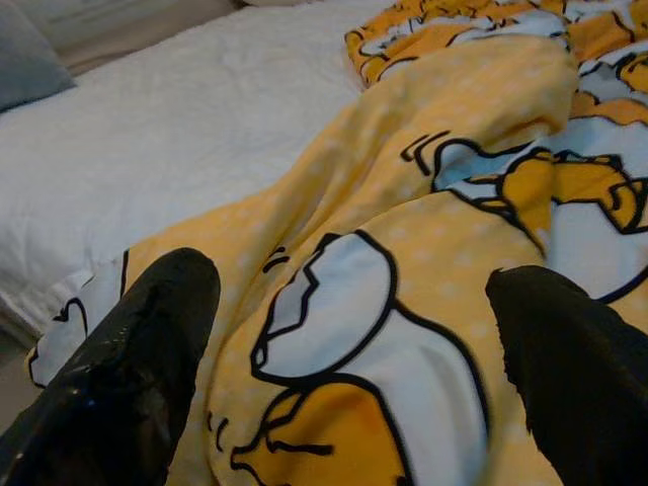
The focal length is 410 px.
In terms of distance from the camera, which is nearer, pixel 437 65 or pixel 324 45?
pixel 437 65

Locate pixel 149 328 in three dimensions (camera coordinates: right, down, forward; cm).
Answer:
(-2.9, 1.5, 6.8)

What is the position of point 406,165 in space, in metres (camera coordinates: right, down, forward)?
(0.063, -0.056, 0.309)

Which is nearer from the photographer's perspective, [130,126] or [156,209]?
[156,209]

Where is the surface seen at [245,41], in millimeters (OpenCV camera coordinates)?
(-198, -509, 1044)

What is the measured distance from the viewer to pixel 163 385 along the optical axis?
69 mm

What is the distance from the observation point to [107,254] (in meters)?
0.437

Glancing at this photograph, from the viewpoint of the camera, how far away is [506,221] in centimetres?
27.5

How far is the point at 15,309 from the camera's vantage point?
1.789 feet

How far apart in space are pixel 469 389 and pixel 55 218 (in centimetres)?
53.7

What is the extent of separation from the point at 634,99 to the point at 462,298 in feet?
1.153

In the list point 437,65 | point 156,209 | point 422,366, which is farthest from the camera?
point 156,209

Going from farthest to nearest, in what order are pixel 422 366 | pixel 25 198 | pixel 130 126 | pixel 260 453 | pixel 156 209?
pixel 130 126 → pixel 25 198 → pixel 156 209 → pixel 260 453 → pixel 422 366

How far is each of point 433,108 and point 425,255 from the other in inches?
6.03

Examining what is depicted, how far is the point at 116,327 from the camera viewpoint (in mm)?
67

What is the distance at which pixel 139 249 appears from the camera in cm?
39.7

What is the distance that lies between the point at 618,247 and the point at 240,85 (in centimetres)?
67.3

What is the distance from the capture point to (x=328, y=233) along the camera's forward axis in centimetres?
30.5

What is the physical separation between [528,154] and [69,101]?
963mm

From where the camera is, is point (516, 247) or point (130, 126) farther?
point (130, 126)

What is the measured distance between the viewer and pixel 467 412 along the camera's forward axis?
0.657 ft

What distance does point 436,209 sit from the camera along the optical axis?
0.289 meters

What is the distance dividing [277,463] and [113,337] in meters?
0.235
